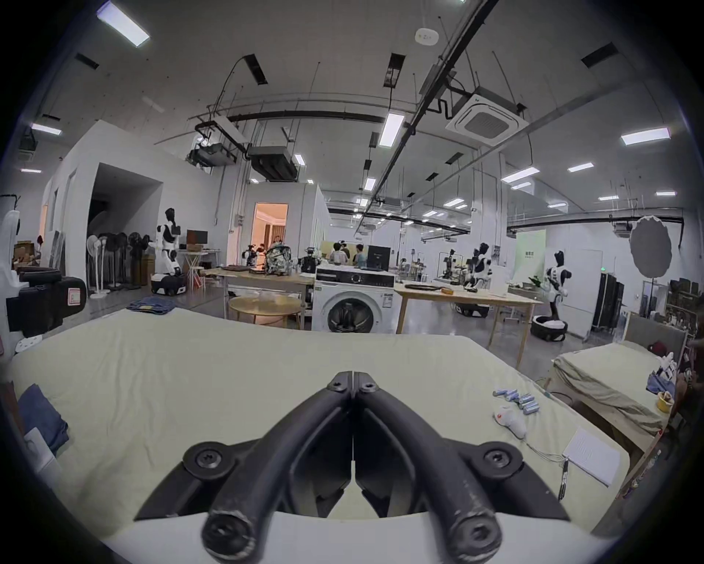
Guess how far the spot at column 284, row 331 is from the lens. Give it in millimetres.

981mm.

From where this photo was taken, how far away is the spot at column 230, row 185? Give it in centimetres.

511.0cm.

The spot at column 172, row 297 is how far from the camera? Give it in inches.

105.8in.

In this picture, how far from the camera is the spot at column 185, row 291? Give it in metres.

3.158m.

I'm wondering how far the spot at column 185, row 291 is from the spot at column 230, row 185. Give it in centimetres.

363.5cm.

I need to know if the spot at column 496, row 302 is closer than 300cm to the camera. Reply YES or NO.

YES.

